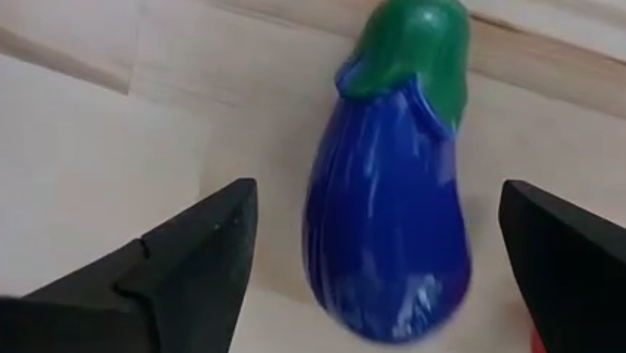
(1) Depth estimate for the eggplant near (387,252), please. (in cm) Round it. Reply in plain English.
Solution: The distance from the camera to the eggplant near (387,252) is 9 cm.
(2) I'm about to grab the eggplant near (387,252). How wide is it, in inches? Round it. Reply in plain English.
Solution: For the eggplant near (387,252), the width is 1 in.
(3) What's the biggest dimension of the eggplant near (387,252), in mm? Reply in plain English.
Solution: Measured along its longest side, the eggplant near (387,252) is about 67 mm.
